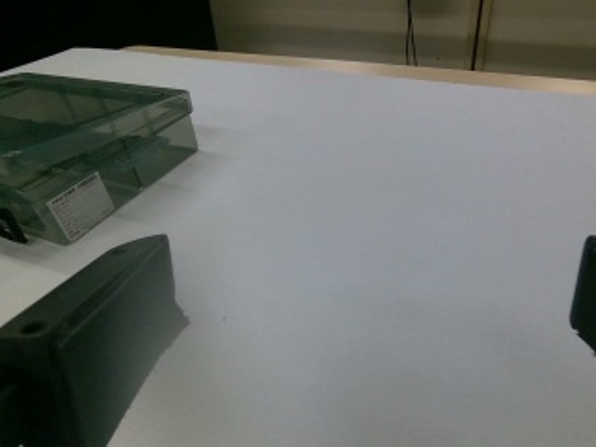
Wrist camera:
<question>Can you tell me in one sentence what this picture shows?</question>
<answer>A see-through plastic box with a printed label sits on a pale tabletop, with dark gripper fingers at the left and right edges of the view.</answer>
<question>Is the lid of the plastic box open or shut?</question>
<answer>The lid of the box looks shut.</answer>
<question>Please work out how wide the white label at x=79, y=213 is. Answer in cm. No need to be exact. Answer in JSON.</question>
<answer>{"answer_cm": 3}</answer>
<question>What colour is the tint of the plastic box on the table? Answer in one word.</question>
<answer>Green</answer>
